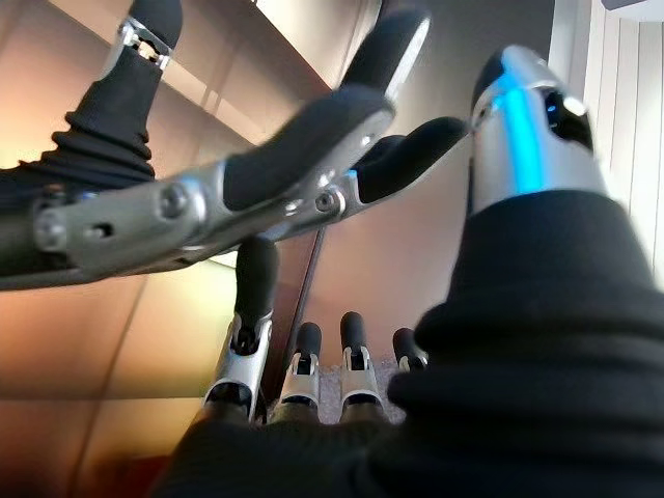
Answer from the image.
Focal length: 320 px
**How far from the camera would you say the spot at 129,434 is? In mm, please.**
~924 mm

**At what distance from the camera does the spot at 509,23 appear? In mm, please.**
~1175 mm

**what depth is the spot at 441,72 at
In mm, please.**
~1243 mm

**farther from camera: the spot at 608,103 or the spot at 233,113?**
the spot at 608,103

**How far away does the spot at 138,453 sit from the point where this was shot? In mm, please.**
~945 mm

